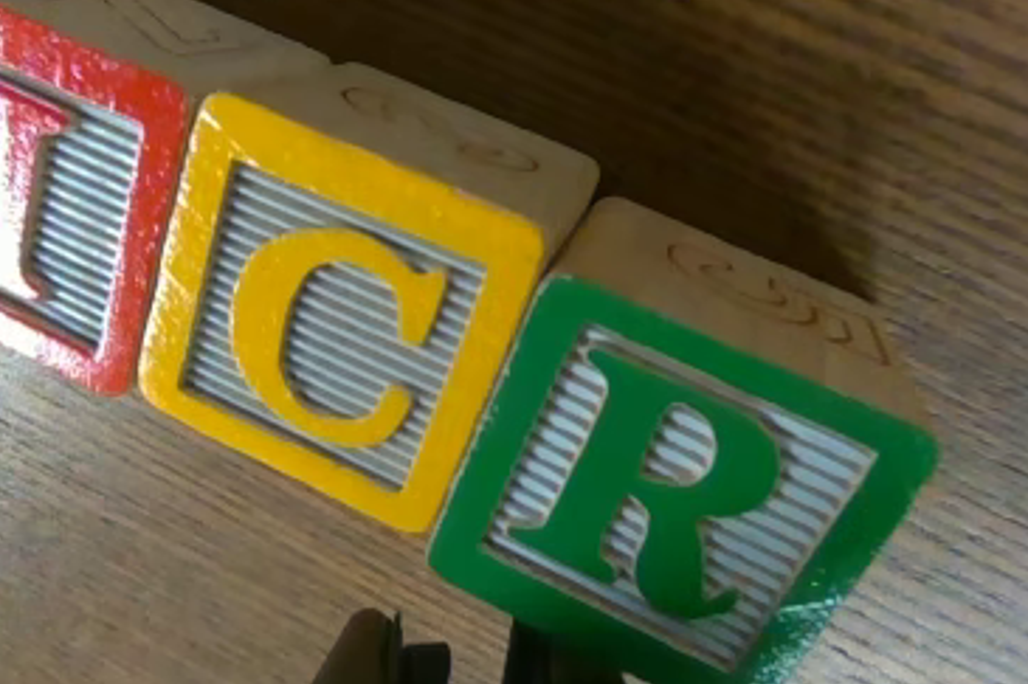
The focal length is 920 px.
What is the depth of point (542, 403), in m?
0.07
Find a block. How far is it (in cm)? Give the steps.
Pixel: (697, 468)
Edge pixels: (506, 373), (877, 550)
Size in pixels = √((877 - 506)² + (550 - 373)²) = 411 px
Actual size ≈ 3.0 cm
Depth = focal length · actual size / size in pixels = 920 · 3.0 / 411 = 6.7 cm
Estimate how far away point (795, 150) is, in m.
0.09
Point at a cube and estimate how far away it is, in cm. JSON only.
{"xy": [54, 63], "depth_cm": 7.3}
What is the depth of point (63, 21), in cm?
7.6
